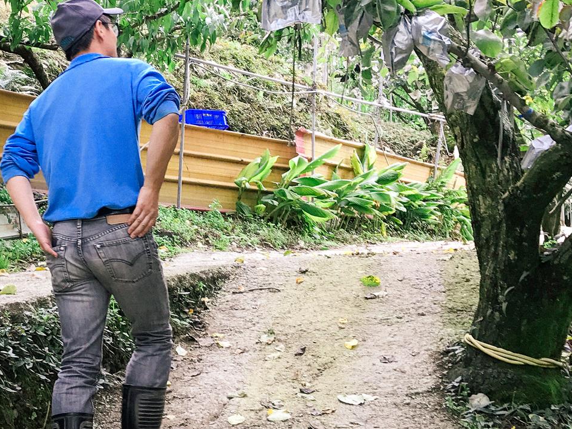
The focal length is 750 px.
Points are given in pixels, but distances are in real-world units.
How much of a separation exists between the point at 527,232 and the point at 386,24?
197 cm

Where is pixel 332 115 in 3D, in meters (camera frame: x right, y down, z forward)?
(0.88, -1.90, 14.46)

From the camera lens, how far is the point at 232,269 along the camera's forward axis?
255 inches

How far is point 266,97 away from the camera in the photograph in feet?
42.5

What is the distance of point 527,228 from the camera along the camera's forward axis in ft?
13.4

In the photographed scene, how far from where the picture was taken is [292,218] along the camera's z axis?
9827mm

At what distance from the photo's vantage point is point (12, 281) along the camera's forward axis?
16.1ft

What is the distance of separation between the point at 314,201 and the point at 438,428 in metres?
6.43

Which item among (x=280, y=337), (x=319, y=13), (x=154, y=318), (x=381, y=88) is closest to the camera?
(x=319, y=13)

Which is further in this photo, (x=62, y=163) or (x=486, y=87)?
(x=486, y=87)

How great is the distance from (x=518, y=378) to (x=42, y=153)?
270 cm

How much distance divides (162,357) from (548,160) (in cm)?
222

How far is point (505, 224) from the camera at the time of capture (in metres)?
4.12

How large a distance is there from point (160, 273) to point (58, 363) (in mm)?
1228

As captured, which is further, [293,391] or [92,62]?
[293,391]

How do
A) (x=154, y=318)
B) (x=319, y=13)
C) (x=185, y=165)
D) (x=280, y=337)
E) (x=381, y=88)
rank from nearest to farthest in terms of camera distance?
(x=319, y=13)
(x=154, y=318)
(x=280, y=337)
(x=185, y=165)
(x=381, y=88)

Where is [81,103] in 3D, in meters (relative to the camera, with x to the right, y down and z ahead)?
(-0.76, -0.41, 2.79)

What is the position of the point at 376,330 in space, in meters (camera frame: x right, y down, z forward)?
(0.62, 0.80, 5.18)

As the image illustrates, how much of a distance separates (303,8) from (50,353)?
2289mm

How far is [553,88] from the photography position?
539 centimetres

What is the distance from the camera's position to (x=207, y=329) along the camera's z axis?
5383 mm

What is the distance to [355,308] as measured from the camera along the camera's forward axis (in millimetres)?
5620
